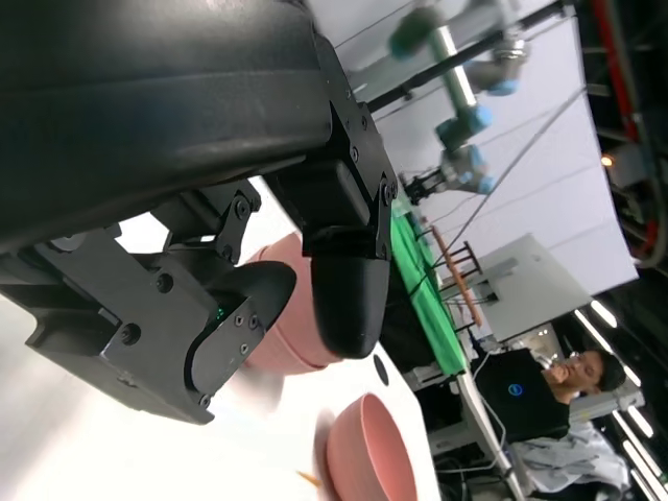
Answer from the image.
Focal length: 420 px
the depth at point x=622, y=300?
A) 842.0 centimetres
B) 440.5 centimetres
B
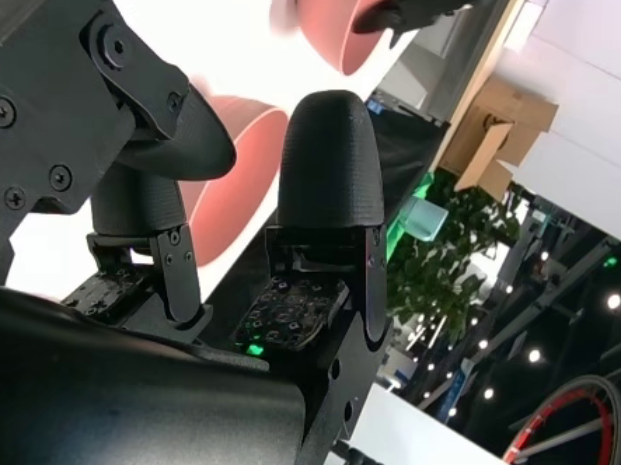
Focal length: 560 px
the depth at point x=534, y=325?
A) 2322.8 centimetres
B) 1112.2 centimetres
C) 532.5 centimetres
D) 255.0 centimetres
C
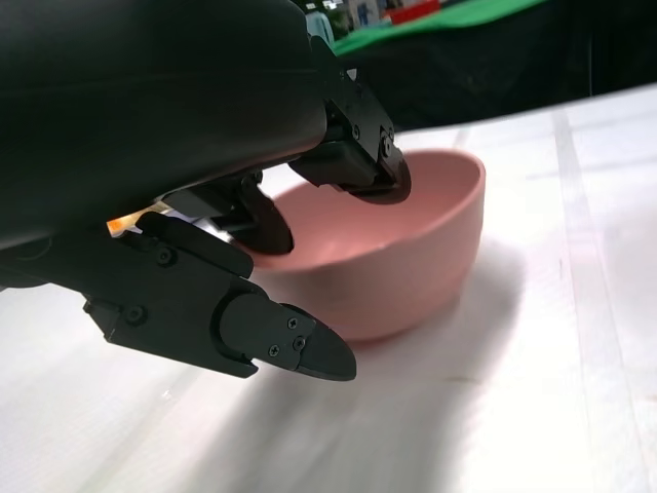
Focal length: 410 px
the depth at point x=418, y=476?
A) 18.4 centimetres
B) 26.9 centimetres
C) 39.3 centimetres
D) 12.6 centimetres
D
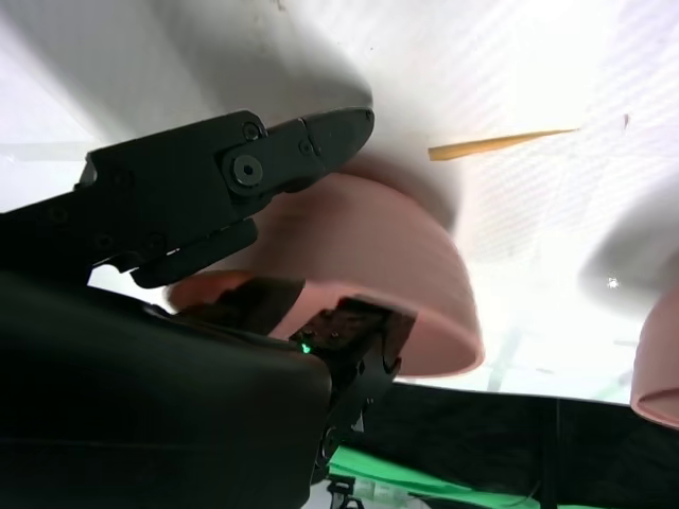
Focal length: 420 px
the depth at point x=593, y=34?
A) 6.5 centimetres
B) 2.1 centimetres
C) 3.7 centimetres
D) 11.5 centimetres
D
